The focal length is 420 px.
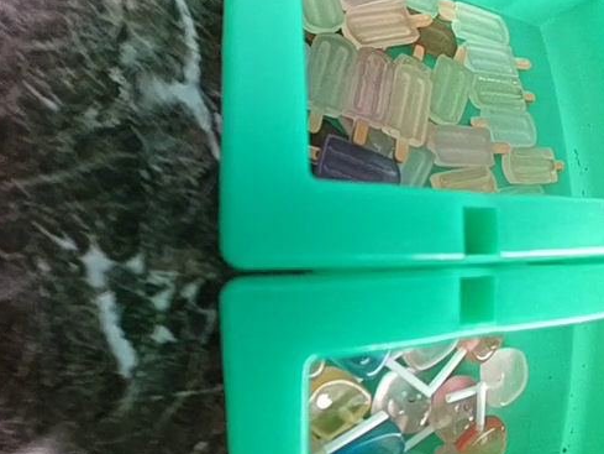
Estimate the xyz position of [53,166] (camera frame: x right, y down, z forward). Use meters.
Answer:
(-0.063, -0.017, 0.096)

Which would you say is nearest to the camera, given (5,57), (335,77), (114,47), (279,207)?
(279,207)

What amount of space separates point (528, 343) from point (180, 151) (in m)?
0.144

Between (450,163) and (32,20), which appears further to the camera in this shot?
(450,163)

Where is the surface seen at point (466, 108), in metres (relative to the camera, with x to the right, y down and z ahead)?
(0.062, -0.045, 0.148)

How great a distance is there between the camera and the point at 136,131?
0.367 feet

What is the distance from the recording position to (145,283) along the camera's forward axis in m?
0.115

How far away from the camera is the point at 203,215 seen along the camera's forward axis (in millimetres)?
128

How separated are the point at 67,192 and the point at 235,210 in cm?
7.2

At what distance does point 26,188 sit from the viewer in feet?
0.298

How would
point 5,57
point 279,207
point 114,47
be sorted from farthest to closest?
1. point 114,47
2. point 5,57
3. point 279,207

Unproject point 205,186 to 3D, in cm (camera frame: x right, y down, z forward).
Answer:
(-3.0, -1.3, 12.9)

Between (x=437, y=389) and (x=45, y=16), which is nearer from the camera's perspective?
(x=45, y=16)

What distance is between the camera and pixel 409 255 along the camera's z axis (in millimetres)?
55

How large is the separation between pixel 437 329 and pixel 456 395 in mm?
97

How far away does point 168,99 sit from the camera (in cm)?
11.9

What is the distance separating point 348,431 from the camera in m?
0.122

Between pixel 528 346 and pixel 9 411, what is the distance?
0.177m

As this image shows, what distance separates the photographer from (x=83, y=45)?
0.325ft

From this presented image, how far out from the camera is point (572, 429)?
149 mm

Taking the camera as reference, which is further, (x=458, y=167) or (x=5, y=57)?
(x=458, y=167)

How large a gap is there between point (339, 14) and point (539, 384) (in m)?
0.160

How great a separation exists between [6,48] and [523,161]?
7.06 inches
